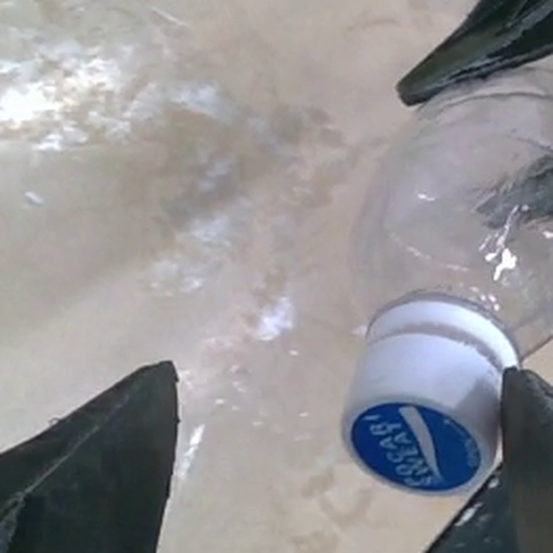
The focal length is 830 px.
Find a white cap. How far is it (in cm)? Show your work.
Position in the image: (421, 418)
Opposite edges: (408, 488), (451, 301)
Size in the image = sqrt((451 - 408)^2 + (488 - 301)^2) = 192 px
Real size: about 3.7 cm
Distance from the camera = focal length * real size / size in the image = 830 * 3.7 / 192 = 16.0 cm
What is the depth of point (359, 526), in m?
0.382
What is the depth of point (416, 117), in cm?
22.6
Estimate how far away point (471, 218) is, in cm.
17.2
